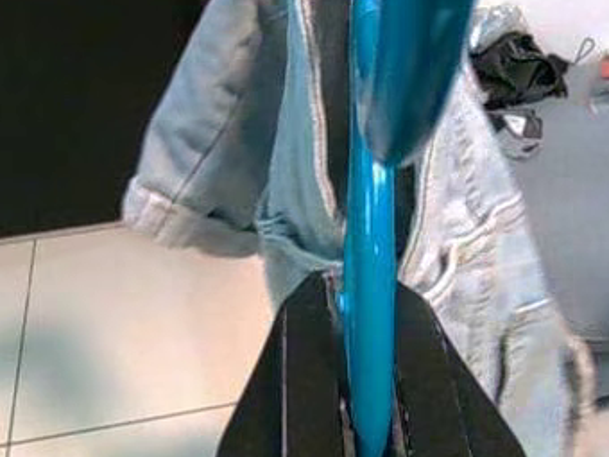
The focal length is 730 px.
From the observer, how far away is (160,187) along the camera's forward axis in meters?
0.267

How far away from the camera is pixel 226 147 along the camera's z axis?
25.5cm

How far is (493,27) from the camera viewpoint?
1.056 metres

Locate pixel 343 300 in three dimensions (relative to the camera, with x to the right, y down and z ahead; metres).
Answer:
(0.004, 0.008, 0.083)

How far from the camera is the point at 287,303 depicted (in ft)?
0.293

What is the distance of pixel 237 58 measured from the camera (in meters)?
0.230

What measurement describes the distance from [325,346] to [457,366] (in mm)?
15

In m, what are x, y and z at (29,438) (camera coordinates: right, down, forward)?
(-0.407, 0.309, 1.081)

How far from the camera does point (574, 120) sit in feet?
3.347

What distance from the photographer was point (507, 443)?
7.7 centimetres

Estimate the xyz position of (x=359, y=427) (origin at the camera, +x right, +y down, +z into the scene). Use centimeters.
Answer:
(0.5, 2.0, 7.4)

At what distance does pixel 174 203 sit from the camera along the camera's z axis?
26.8 cm

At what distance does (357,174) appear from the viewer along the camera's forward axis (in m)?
0.081
